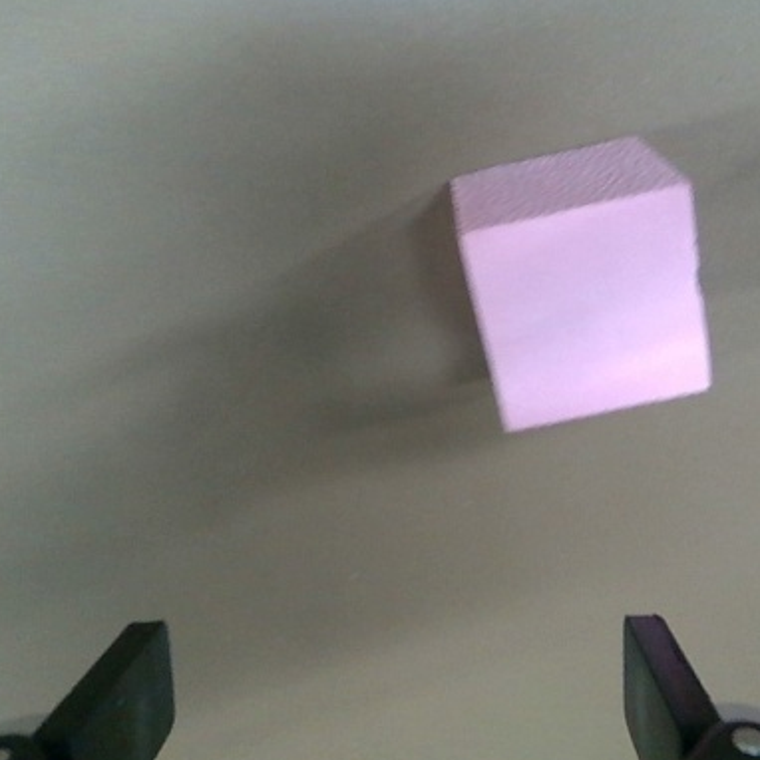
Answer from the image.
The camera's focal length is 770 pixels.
### Q: lateral offset of the pink block located at (575, 239) from the end effector's fingertips. Use inches.
right: 1.7

### Using the camera on the wrist, should the hand be nudged up or down to point right at the pink block located at (575, 239)?
up

### Still short of the pink block located at (575, 239) after the jaws advance 2.4 in straight ahead? (yes/no)
No.

